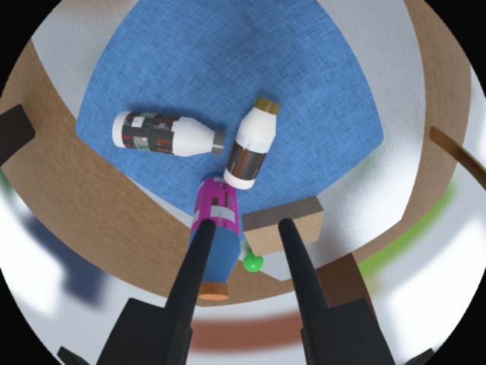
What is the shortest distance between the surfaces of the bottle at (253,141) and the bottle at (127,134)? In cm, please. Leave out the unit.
1.2
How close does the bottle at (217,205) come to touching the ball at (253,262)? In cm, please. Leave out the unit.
19.2
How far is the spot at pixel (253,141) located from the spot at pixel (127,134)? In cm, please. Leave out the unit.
14.7
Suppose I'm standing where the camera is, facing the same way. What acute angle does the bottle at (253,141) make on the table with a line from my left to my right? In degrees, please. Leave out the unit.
72
